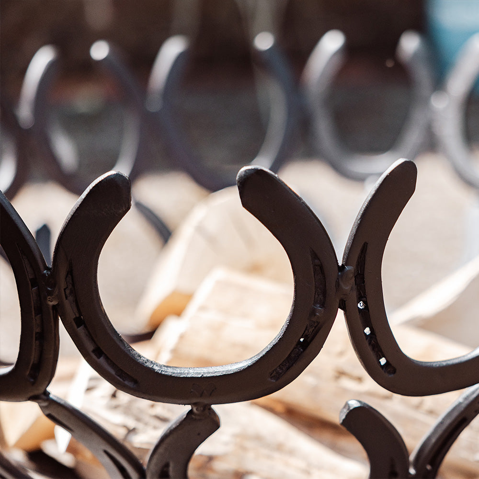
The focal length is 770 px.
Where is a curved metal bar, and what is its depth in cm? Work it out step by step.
Location: (199, 380)
Opposite edges: (60, 296), (338, 298)
Size in the image = √((338 - 60)² + (298 - 296)²) = 278 px
Physical size ≈ 12.7 cm
Distance from the camera = focal length × physical size / size in the image = 770 × 12.7 / 278 = 35.2 cm
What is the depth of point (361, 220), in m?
0.346
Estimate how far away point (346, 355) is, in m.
0.494
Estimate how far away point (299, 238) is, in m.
0.347
